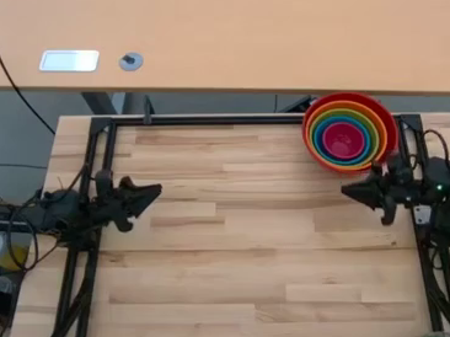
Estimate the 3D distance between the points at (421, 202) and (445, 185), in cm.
8.9
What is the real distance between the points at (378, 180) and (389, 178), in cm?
2.9
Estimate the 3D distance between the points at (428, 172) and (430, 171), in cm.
1.0
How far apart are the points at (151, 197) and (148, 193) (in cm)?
1.2
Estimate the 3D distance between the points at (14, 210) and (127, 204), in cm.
26.8
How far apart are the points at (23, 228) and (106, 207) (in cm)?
23.7
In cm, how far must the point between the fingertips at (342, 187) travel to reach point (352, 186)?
2.3
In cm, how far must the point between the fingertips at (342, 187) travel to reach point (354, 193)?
3.0
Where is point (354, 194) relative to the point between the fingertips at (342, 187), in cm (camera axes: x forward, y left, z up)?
-1.3, -2.4, -1.6
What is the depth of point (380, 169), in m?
0.897
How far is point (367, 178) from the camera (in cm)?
86.6
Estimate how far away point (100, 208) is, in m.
0.847
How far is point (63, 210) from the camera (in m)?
0.771
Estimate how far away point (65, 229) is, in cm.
87.1
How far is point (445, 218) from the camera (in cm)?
91.1
